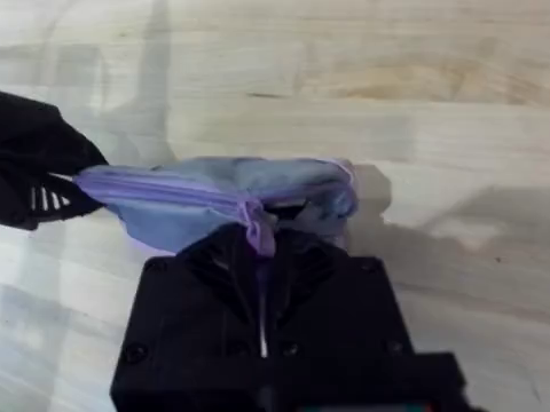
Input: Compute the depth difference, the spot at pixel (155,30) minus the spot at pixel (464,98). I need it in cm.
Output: 10.8
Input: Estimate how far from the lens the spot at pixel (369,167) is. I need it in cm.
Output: 32.0
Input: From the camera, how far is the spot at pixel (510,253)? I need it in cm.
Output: 28.2
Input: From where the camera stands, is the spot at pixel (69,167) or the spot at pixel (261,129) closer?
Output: spot at pixel (69,167)
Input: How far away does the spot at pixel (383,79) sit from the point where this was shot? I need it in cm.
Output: 31.9
